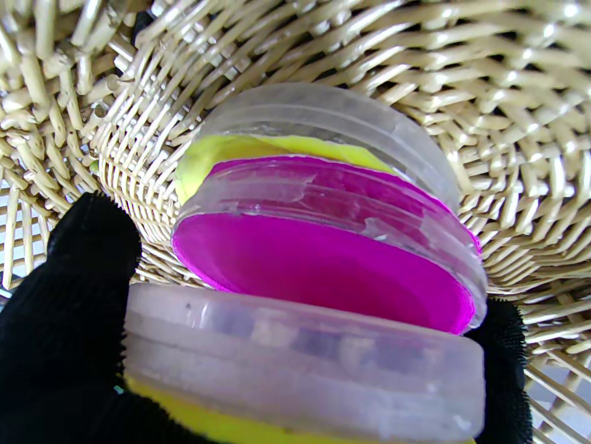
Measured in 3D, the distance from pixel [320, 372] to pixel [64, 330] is 1.9 inches.
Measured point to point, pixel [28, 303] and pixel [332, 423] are 2.4 inches apart.
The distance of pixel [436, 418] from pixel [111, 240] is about 3.1 inches.
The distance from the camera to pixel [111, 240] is 3.0 inches.
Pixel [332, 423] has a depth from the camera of 2.3 inches.
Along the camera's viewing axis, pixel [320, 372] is 2.4 inches out.
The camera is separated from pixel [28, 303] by 2.4 inches.
